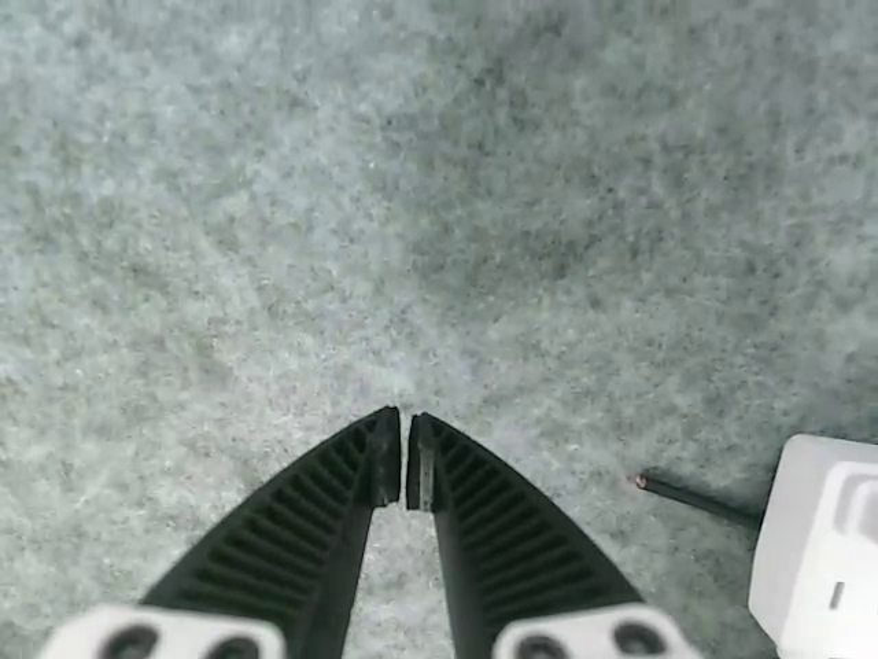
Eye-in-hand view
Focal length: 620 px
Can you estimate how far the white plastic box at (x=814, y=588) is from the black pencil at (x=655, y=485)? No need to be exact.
about 39 mm
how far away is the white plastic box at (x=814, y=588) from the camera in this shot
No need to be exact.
about 136 mm
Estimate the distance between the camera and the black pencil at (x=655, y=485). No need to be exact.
about 156 mm
